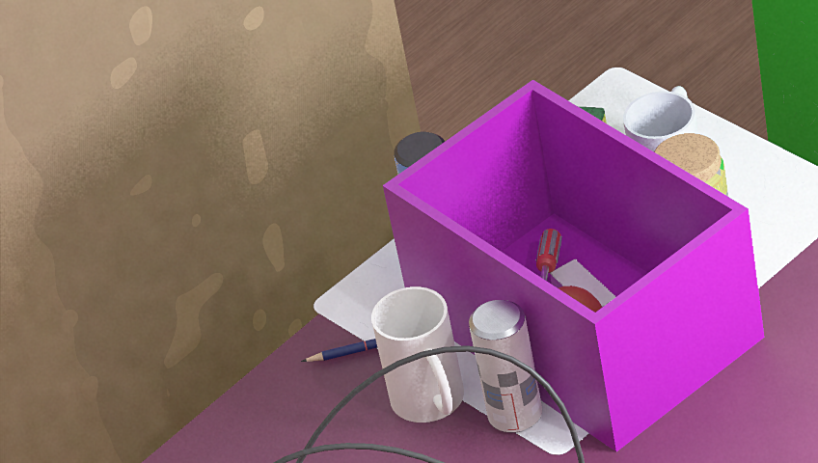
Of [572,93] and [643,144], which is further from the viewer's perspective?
[572,93]

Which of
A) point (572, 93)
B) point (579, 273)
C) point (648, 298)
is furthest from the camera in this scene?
point (572, 93)

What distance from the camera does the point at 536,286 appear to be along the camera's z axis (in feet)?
10.555

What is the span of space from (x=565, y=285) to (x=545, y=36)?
160.8 centimetres

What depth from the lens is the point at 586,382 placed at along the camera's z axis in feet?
10.657

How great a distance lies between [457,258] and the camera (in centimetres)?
331.5

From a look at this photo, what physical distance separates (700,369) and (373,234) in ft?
2.788

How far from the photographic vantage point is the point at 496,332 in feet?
10.603

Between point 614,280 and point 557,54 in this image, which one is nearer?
point 614,280

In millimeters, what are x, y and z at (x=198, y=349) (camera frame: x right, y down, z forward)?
(-239, 134, 3932)

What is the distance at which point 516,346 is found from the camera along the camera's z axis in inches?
127.72

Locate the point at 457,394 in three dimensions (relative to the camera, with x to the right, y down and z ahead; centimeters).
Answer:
(4.7, 15.8, 335.1)

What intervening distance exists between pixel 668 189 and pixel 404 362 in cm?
43.2

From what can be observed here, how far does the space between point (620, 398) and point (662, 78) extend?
169.6 centimetres

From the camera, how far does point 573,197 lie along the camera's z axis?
3.484 m

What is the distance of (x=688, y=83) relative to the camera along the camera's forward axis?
487.7 cm

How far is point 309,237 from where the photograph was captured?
4.002 m
